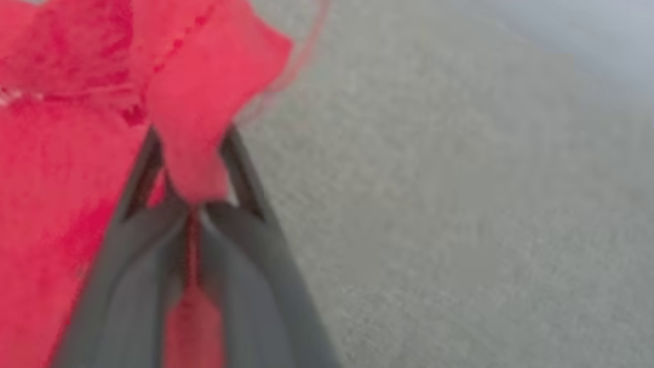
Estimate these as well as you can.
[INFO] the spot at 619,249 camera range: 32.0 cm.
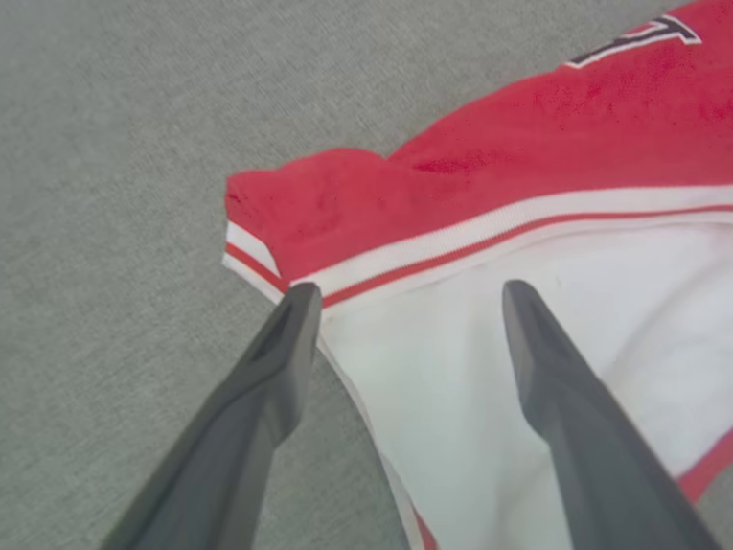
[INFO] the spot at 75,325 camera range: 18.7 cm.
